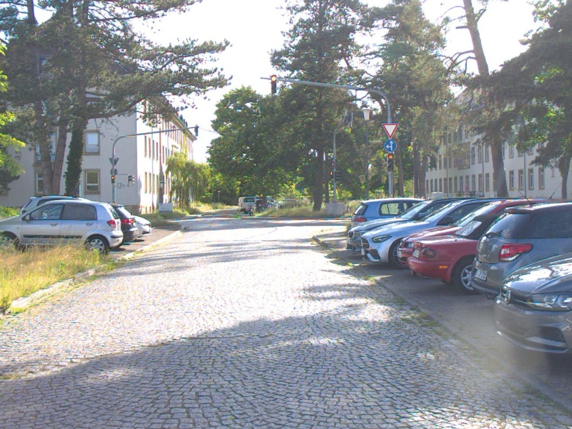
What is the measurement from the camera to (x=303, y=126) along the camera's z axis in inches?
2548

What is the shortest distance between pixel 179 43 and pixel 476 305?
108ft

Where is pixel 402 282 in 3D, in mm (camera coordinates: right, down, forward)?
(2165, 1212, 14075)

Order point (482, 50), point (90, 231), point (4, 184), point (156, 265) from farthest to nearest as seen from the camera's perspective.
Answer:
point (4, 184)
point (482, 50)
point (90, 231)
point (156, 265)

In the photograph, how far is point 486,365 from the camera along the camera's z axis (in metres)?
7.34

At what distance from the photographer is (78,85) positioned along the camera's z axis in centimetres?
3833

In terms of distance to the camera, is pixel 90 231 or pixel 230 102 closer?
pixel 90 231

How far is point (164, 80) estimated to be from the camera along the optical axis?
37.5m

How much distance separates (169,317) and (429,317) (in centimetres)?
352

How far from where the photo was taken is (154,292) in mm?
12578

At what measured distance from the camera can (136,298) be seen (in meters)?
11.9

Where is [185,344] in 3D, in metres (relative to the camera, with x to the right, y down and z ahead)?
(-1.07, 1.32, 8.10)

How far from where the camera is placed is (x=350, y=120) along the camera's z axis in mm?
58278

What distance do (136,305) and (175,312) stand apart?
1.07 meters

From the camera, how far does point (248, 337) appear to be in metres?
8.47

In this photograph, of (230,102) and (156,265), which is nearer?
(156,265)

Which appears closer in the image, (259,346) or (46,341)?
(259,346)

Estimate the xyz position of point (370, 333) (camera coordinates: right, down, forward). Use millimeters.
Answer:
(974, 1306, 8737)

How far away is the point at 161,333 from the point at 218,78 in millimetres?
32489

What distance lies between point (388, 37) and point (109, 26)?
2575 cm

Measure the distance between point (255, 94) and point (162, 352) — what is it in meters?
60.4

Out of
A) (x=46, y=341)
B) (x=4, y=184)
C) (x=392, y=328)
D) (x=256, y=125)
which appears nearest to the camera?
(x=46, y=341)

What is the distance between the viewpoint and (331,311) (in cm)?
1053
